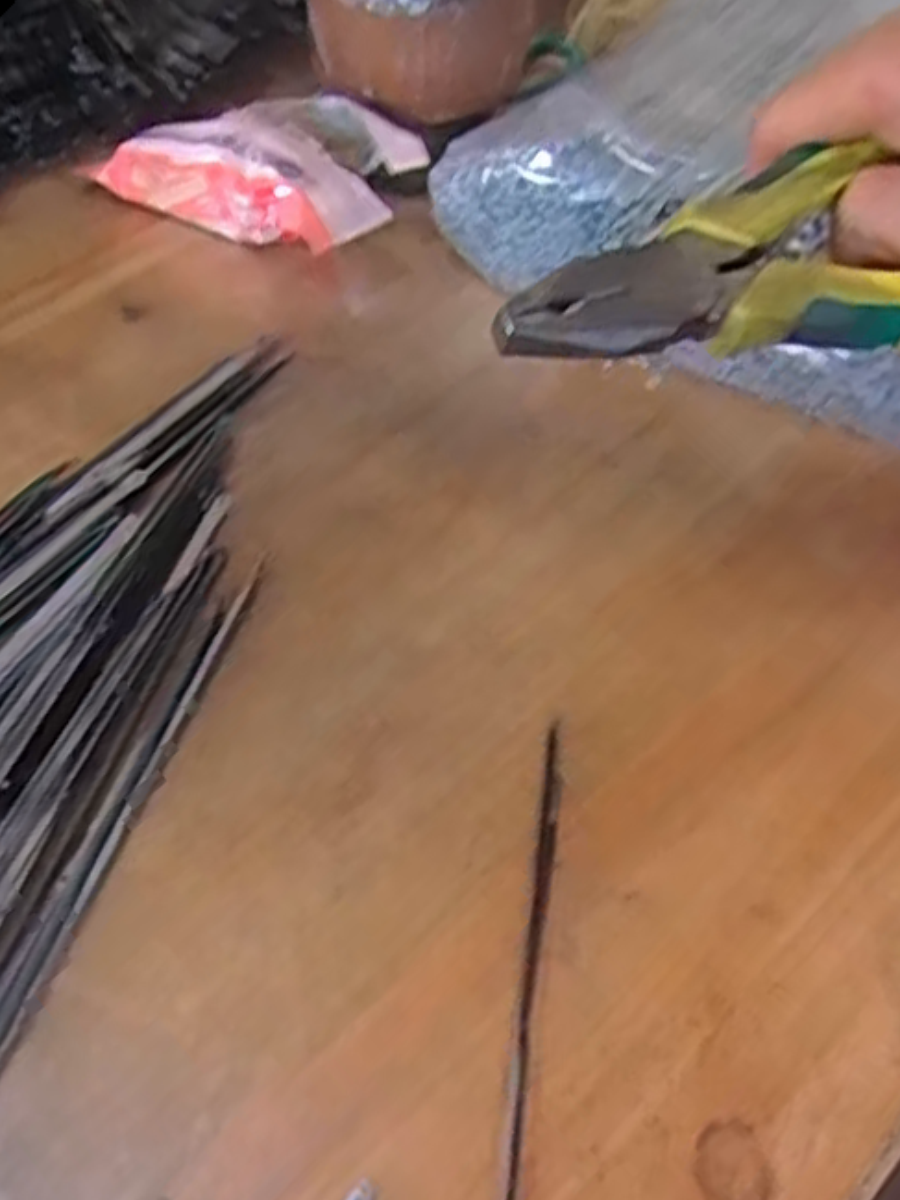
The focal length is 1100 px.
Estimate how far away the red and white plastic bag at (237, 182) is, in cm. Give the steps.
Edge pixels: (119, 144), (418, 173)
Actual span ≈ 11.7 cm
Span in the image = √((418 - 119)² + (173 - 144)²) = 300 px
Distance from the camera = focal length × actual span / span in the image = 1100 × 11.7 / 300 = 42.9 cm
